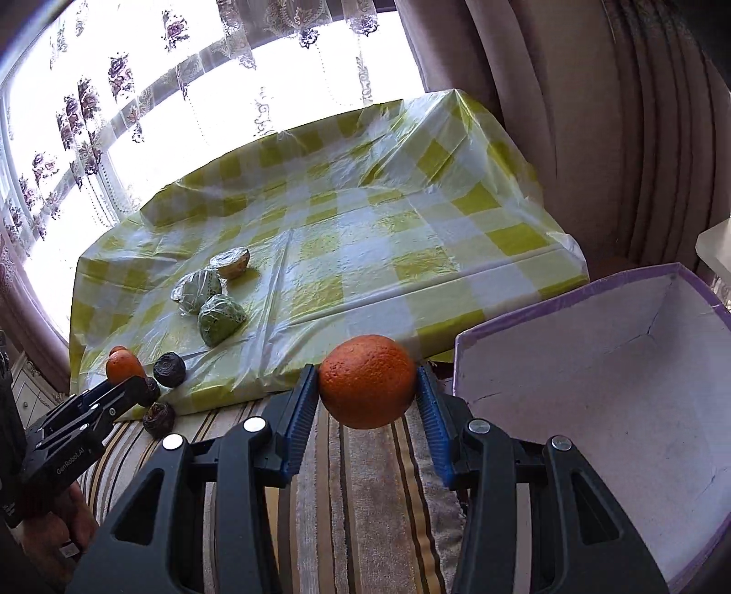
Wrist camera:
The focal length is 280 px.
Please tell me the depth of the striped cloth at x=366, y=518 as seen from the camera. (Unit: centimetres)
12.5 cm

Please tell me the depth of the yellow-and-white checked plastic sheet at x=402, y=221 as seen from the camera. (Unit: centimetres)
37.0 cm

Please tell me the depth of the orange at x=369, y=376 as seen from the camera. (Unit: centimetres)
10.6 cm

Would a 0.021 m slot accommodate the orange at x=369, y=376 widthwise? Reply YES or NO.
NO

